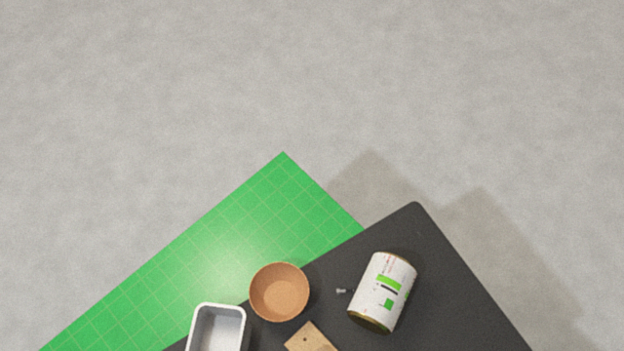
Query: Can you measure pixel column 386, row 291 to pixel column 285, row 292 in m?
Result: 0.172 m.
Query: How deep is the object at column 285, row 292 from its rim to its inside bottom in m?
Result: 0.042 m.
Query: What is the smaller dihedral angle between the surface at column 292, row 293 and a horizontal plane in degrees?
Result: 1 deg.
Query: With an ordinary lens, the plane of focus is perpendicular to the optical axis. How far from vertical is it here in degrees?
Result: 63 deg.
